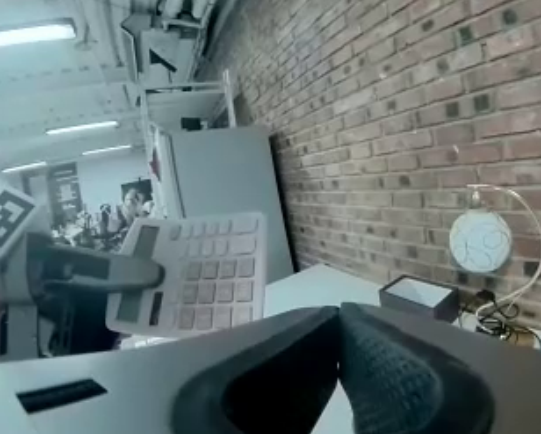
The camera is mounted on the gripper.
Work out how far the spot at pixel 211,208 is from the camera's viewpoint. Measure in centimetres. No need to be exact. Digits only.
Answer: 129
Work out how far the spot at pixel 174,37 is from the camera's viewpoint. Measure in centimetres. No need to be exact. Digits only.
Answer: 206
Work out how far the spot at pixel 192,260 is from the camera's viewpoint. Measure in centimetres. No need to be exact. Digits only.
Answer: 27
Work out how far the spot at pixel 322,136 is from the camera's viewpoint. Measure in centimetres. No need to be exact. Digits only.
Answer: 105
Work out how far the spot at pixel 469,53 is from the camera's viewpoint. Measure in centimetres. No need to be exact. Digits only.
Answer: 42
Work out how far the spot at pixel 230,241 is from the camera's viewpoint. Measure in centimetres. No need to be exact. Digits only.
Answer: 27
